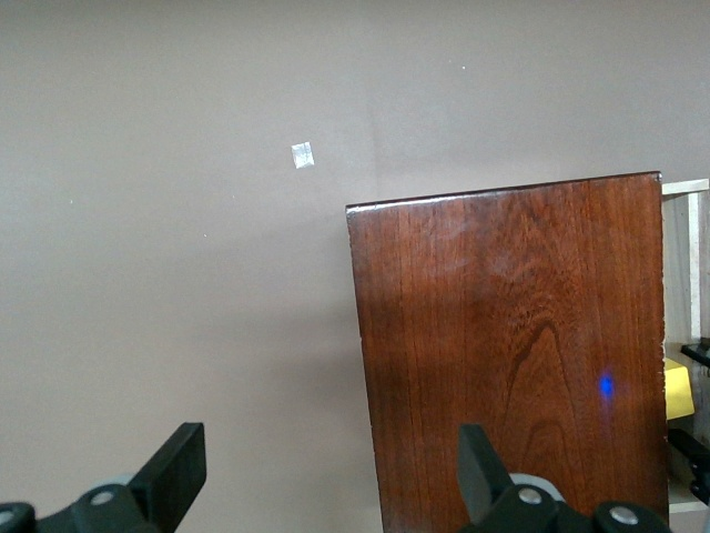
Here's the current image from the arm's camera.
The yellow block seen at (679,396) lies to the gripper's right.
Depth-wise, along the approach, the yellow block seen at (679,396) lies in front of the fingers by 23.8 centimetres.
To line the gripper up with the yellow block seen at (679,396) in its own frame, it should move 31.7 centimetres right and 7.9 centimetres down.
